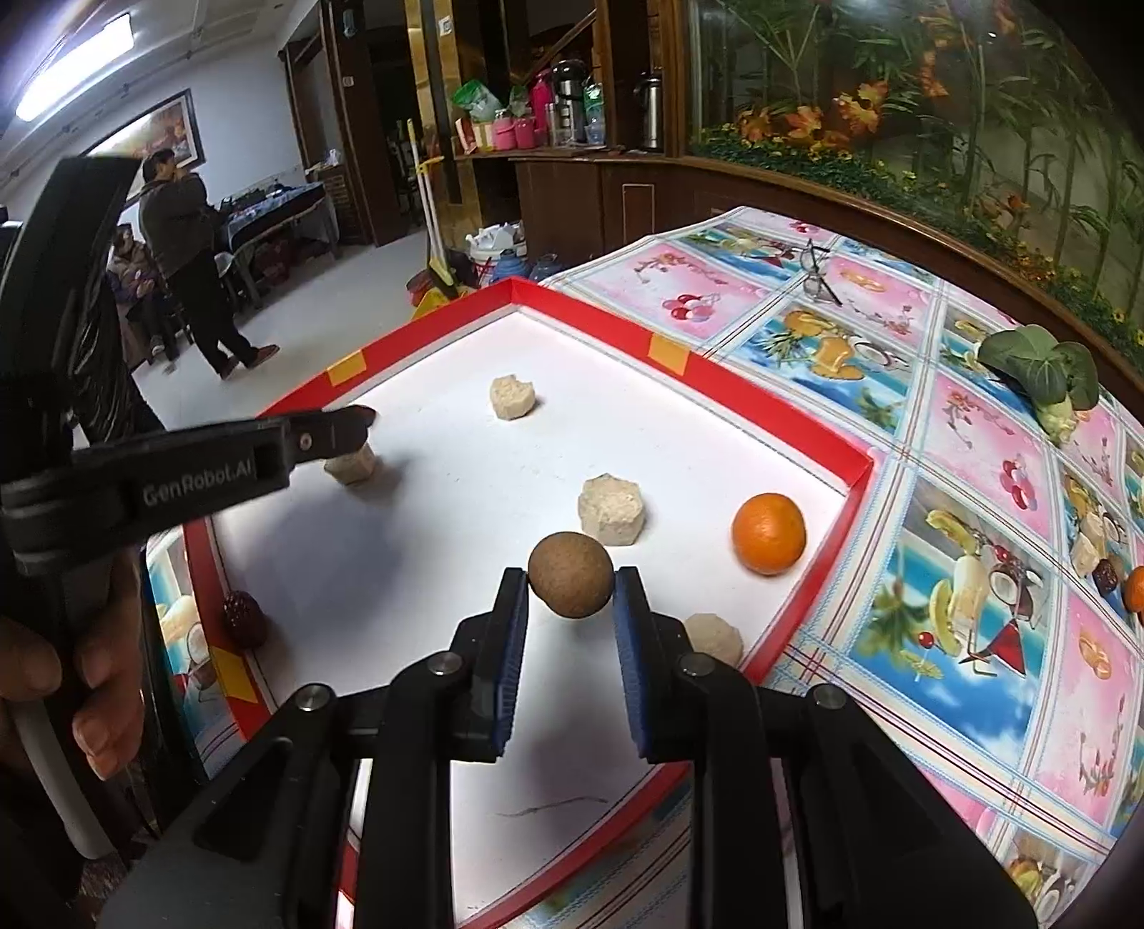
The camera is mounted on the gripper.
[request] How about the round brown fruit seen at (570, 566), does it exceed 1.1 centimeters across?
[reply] yes
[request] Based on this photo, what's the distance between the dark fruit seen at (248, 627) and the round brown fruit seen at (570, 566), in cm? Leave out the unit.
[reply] 13.5
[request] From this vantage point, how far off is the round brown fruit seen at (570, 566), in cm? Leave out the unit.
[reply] 11.2
